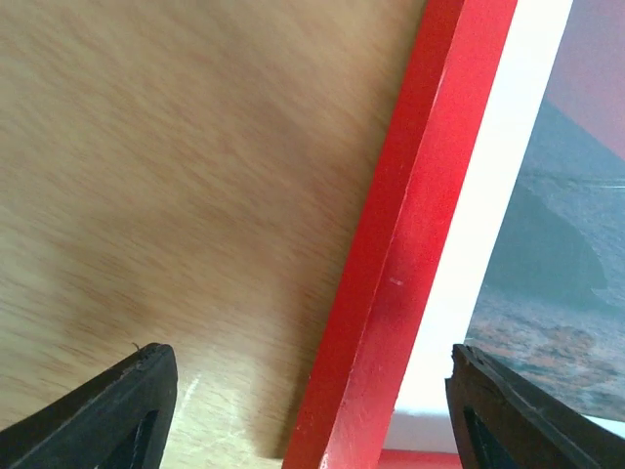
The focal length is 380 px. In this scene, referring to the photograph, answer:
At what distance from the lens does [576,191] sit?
0.593 ft

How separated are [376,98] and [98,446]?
122 millimetres

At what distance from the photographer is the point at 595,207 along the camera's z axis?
0.188 meters

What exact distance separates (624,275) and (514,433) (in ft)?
0.629

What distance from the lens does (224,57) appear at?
10.9 centimetres

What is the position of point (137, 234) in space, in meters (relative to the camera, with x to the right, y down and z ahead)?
(-0.047, 0.001, 0.105)

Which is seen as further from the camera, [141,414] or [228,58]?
[228,58]

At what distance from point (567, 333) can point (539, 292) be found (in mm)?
34

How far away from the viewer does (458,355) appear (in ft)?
0.312

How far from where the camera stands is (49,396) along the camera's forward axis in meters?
0.100

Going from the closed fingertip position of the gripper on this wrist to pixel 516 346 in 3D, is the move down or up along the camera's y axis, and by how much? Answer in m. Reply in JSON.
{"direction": "down", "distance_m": 0.019}

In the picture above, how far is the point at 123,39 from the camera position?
9.9cm

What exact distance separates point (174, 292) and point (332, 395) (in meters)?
0.055

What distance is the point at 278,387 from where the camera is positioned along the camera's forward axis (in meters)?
0.128

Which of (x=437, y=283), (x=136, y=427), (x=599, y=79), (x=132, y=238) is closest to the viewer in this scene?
(x=136, y=427)

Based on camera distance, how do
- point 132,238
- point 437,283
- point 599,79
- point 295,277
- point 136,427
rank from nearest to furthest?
1. point 136,427
2. point 132,238
3. point 295,277
4. point 437,283
5. point 599,79

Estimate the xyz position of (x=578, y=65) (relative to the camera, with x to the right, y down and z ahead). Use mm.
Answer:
(122, -75, 171)

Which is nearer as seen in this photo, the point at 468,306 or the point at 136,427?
the point at 136,427

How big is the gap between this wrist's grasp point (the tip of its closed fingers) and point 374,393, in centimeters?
2.9

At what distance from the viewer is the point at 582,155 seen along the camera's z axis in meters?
0.180

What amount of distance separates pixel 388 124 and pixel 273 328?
80 mm

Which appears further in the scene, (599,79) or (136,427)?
(599,79)

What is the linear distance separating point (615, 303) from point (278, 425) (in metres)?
0.194

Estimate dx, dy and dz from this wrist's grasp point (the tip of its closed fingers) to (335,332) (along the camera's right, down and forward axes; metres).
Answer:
(0.008, -0.002, 0.027)

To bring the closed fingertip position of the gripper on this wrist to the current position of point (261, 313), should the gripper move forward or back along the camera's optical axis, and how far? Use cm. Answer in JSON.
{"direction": "forward", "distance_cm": 2.7}

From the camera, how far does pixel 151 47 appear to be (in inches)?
4.00

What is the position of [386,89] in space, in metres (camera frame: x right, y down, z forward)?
(0.027, -0.049, 0.133)
